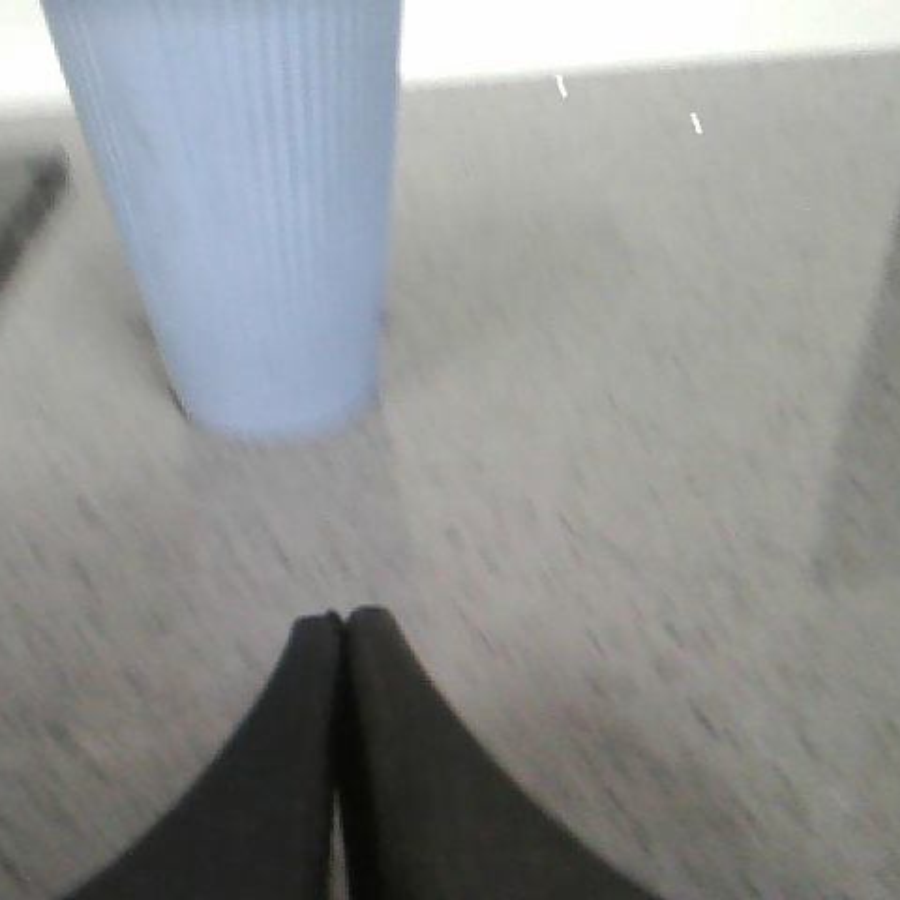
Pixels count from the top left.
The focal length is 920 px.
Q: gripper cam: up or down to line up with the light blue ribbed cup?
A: up
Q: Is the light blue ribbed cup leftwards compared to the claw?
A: yes
